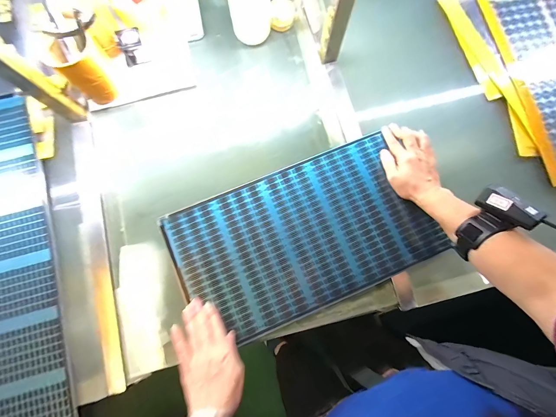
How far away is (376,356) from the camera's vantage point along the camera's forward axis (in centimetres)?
77.4

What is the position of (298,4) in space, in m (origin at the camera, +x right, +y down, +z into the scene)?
(0.044, -0.448, 0.546)

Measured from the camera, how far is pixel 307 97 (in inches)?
19.99

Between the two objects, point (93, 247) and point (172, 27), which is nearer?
point (93, 247)

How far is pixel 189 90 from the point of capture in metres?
0.52

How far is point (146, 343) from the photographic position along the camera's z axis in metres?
0.43

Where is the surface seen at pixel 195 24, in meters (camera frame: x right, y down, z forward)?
(-0.171, -0.383, 0.519)

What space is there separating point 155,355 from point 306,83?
22.95 inches

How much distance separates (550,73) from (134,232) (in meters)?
0.88

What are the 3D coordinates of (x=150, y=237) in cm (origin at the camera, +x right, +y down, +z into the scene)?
(-23.8, 5.4, 46.2)

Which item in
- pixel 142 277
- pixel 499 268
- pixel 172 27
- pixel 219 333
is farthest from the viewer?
pixel 172 27

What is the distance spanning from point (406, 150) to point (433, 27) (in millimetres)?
357

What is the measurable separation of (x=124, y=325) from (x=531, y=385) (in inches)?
20.32

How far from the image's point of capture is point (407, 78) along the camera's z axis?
0.65m

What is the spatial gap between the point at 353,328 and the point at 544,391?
0.70 metres

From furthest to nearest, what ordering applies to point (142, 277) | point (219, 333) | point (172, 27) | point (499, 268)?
point (172, 27), point (142, 277), point (219, 333), point (499, 268)

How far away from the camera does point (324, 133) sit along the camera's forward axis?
0.49 metres

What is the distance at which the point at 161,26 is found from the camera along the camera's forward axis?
51.0cm

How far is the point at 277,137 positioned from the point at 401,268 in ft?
1.08

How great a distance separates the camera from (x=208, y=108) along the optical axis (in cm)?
50.1

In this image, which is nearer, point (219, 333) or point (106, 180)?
point (219, 333)

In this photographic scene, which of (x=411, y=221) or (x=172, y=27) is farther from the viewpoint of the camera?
(x=172, y=27)

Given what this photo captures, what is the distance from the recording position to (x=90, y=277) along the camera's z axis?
438 mm
